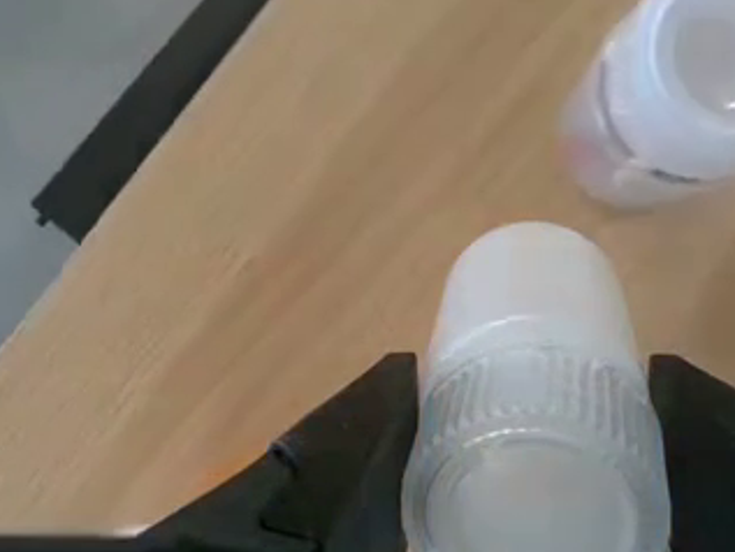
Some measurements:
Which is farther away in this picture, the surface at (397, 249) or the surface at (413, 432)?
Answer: the surface at (397, 249)
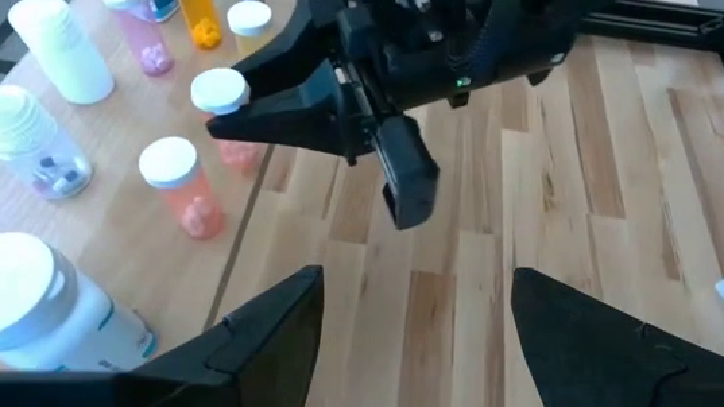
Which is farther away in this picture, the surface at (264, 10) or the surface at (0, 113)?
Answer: the surface at (264, 10)
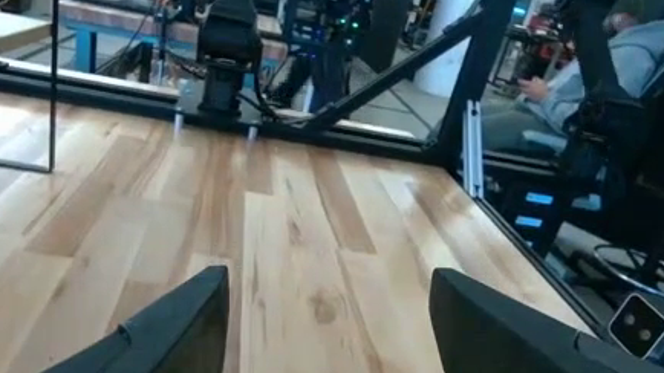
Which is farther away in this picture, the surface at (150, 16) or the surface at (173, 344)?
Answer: the surface at (150, 16)
